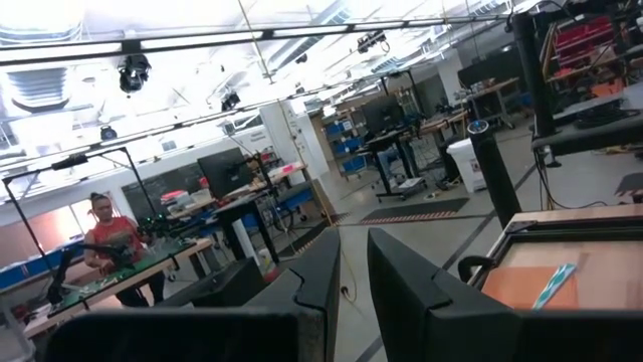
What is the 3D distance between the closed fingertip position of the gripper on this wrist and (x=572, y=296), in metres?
0.547

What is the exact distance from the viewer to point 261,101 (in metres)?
5.576

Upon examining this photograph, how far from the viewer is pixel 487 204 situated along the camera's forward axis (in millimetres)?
3434

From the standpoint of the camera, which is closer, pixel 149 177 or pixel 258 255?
pixel 258 255

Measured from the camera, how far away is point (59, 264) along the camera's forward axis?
2588 millimetres

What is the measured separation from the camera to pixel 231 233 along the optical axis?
3355 millimetres

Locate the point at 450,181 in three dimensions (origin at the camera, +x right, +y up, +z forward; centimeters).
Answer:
(181.4, 3.6, 467.2)

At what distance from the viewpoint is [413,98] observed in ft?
18.442

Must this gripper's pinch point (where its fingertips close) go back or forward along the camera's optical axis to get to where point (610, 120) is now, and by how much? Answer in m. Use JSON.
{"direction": "forward", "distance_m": 0.824}

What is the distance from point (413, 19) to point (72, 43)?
4.469 metres

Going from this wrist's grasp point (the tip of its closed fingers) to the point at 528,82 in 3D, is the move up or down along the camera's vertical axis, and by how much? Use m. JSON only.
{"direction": "up", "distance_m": 0.347}

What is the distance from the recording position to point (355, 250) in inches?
141.94

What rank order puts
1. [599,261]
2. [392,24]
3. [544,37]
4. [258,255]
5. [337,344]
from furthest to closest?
[392,24] > [258,255] > [337,344] > [544,37] > [599,261]

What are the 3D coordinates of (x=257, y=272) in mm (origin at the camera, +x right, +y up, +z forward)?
(-561, -740, 2738)

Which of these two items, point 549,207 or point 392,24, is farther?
point 392,24

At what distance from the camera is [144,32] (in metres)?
3.379

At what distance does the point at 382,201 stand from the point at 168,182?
10.262 feet

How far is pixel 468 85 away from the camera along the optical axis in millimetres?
5435

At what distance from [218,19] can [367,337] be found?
12.264 feet

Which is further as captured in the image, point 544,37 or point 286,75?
point 286,75

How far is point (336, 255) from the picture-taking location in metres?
0.081

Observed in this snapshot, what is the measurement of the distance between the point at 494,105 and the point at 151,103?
212.86 inches

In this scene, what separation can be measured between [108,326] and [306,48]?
568.6 cm

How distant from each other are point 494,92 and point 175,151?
16.715ft

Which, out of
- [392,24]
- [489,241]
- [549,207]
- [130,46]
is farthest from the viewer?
[392,24]

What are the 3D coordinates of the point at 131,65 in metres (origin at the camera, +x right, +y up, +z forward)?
(-2.158, 1.318, 3.600)

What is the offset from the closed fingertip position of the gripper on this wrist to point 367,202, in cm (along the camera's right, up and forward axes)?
(69.3, -28.6, 525.2)
